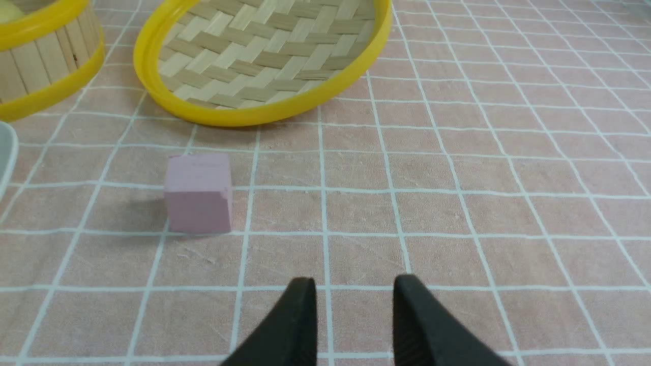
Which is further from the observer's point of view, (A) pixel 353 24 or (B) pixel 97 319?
(A) pixel 353 24

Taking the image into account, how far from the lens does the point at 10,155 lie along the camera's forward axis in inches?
11.10

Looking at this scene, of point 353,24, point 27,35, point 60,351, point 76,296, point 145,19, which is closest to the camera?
point 60,351

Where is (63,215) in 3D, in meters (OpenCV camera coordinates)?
(-0.167, 0.015, 0.285)

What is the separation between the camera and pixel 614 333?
0.822ft

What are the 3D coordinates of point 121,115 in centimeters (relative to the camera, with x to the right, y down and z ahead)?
(-16.8, -6.0, 36.5)

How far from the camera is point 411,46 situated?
0.490 metres

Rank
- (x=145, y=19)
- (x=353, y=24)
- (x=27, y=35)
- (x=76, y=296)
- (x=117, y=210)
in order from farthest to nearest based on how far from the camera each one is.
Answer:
(x=145, y=19) → (x=353, y=24) → (x=27, y=35) → (x=117, y=210) → (x=76, y=296)

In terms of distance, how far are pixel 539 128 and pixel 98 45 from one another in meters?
0.391

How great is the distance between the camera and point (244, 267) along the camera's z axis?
0.267 metres

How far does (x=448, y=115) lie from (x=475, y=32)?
0.596 ft

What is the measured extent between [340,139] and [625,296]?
0.215 m

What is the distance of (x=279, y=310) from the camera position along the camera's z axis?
0.097 meters

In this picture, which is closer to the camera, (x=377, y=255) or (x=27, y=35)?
(x=377, y=255)

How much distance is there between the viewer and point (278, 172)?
12.94 inches

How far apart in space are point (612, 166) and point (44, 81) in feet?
1.451

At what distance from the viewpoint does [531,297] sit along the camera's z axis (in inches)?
10.41

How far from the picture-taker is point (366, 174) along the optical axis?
0.334 metres

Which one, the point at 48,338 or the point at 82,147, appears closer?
the point at 48,338

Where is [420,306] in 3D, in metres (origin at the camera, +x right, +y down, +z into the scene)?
(0.018, 0.024, 0.097)

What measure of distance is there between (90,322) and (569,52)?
51.3 centimetres

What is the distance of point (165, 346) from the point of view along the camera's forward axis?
0.229m

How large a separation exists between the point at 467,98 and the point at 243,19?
222 millimetres
